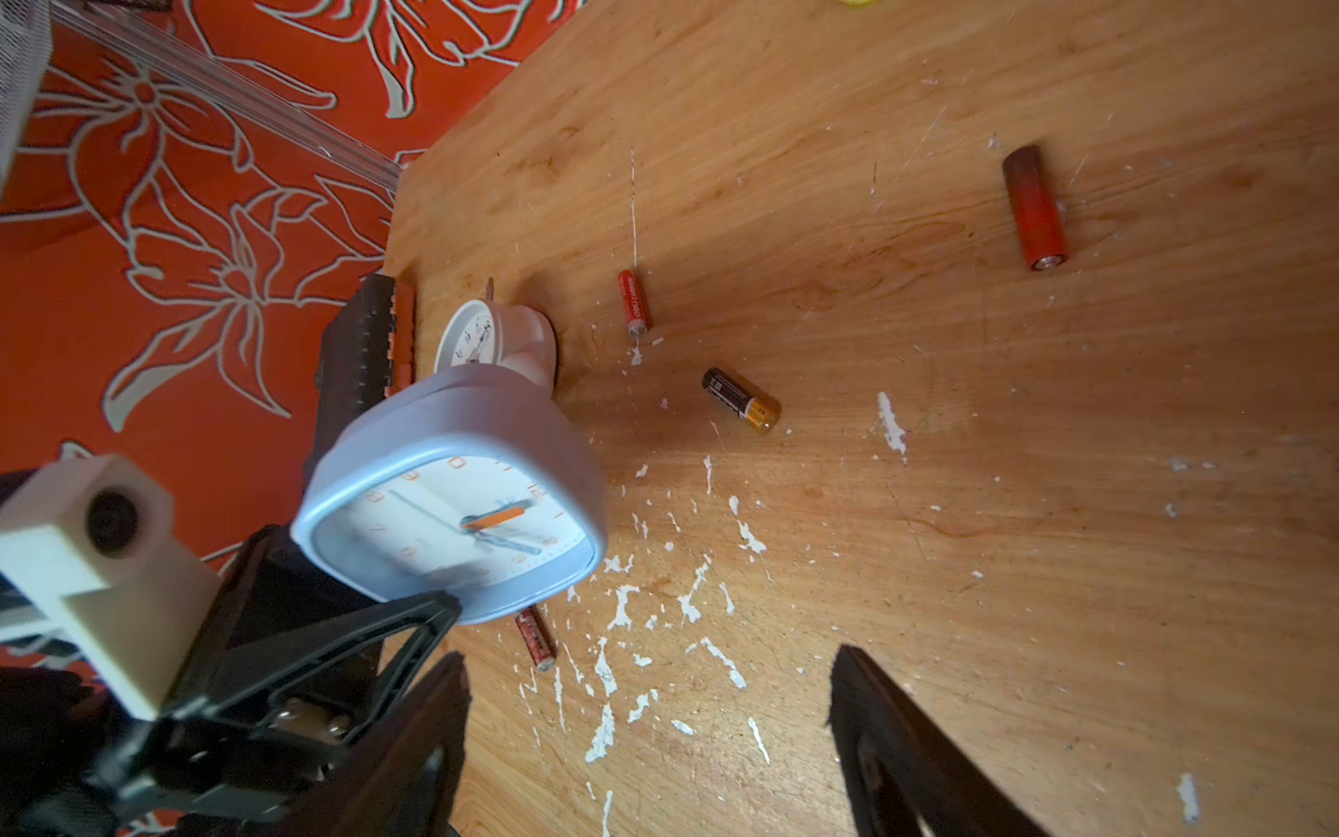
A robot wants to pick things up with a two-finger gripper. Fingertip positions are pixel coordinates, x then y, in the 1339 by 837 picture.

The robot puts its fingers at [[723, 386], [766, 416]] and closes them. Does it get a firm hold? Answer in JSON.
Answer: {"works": false, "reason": "too_narrow"}

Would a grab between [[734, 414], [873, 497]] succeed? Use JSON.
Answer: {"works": false, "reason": "finger_hits_object"}

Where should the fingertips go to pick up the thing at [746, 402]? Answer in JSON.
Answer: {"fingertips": [[726, 426], [760, 374]]}

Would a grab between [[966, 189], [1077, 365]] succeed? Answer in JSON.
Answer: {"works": false, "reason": "slips"}

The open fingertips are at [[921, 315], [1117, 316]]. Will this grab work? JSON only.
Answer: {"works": false, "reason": "misses"}

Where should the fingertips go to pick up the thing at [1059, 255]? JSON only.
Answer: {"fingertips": [[984, 230], [1091, 191]]}

